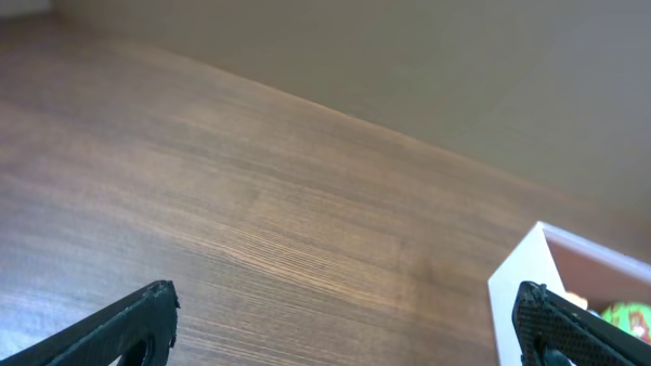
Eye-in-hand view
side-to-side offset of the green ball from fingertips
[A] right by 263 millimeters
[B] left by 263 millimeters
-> [A] right by 263 millimeters
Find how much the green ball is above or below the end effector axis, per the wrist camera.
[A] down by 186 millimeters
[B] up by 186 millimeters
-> [A] down by 186 millimeters
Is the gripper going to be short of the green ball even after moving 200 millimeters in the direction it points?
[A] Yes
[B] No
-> [B] No
